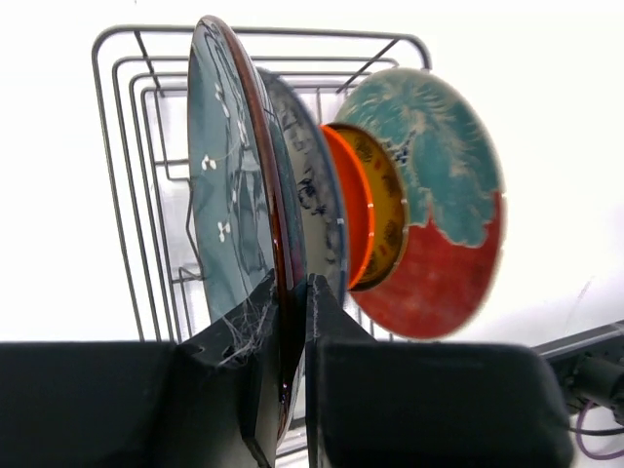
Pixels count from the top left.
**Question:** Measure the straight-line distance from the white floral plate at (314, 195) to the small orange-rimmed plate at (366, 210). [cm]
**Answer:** 6.1 cm

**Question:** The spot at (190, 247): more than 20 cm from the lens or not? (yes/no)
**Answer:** yes

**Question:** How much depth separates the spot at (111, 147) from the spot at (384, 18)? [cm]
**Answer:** 7.6 cm

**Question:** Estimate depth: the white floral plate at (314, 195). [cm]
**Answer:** 22.9 cm

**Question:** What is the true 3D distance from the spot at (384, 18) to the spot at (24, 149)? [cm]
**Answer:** 37.3 cm

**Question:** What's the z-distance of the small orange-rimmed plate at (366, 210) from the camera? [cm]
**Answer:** 27.7 cm

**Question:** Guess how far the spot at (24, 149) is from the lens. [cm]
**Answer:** 31.7 cm

